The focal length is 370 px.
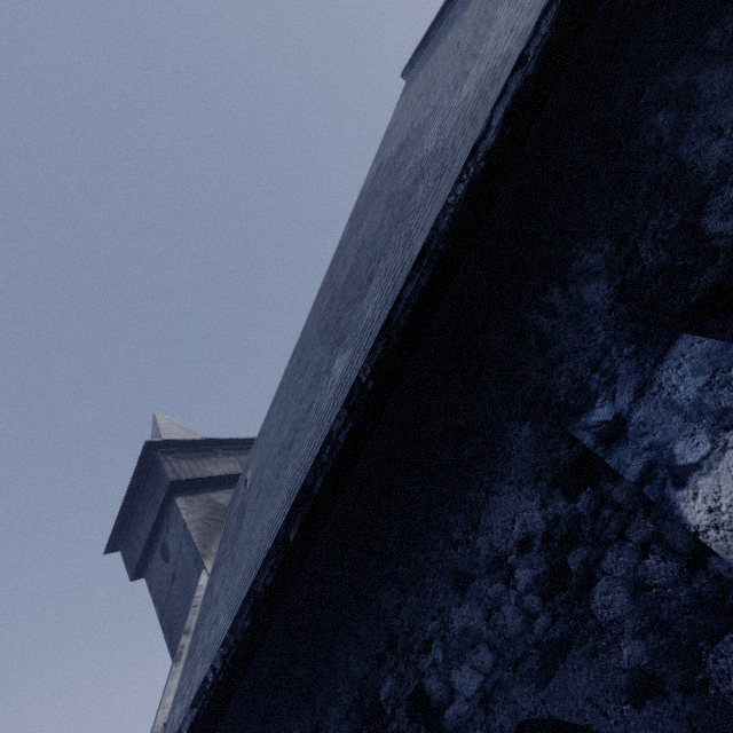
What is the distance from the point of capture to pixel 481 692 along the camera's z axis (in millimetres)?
2332

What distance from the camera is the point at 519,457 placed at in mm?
2332

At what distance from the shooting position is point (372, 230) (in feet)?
18.4

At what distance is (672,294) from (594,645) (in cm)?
193

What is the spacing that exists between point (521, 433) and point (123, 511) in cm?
1339

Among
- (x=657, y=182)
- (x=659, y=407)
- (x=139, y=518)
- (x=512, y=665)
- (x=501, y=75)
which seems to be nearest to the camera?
(x=659, y=407)

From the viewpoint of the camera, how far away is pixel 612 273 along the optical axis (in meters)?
2.11

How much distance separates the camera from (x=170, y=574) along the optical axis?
10.2 meters

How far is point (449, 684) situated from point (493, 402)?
192 cm

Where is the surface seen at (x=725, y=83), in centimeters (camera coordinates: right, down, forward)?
(185, -146, 188)

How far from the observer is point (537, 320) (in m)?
2.35

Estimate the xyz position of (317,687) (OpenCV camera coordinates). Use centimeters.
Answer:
(-42, 279, 318)

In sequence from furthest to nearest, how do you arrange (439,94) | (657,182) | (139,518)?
(139,518) → (439,94) → (657,182)

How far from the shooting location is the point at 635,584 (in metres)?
1.91

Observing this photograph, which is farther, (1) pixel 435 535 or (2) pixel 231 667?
(2) pixel 231 667

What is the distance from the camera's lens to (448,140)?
3527 mm

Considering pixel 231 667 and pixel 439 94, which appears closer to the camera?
pixel 231 667

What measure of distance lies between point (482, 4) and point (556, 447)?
5234mm

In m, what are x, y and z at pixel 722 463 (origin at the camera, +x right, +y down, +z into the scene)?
(1.26, 0.34, 1.30)

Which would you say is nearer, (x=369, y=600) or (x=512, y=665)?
(x=512, y=665)

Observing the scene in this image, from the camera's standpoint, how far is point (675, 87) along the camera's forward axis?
202cm

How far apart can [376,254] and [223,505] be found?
9.61 metres

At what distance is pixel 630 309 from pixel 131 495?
45.0 feet
